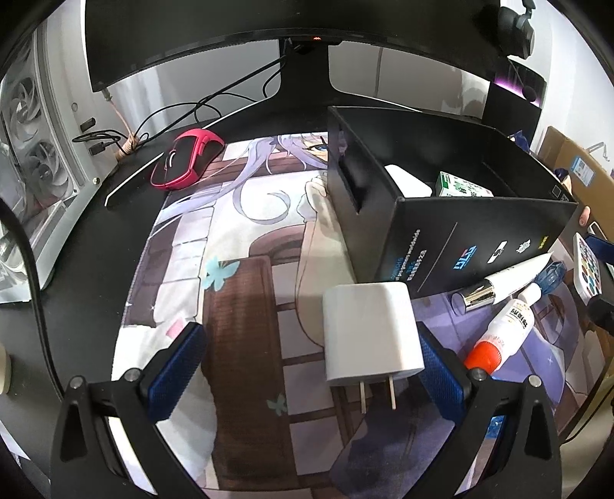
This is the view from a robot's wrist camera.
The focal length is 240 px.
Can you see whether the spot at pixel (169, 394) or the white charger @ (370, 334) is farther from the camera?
the white charger @ (370, 334)
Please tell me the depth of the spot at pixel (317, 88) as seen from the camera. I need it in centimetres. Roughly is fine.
35 cm
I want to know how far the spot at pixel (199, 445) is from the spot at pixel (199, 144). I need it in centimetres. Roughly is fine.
25 cm
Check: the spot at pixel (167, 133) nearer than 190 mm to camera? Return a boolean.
false
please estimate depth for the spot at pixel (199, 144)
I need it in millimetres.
210 mm
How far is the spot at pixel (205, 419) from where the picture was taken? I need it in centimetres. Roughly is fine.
9 cm
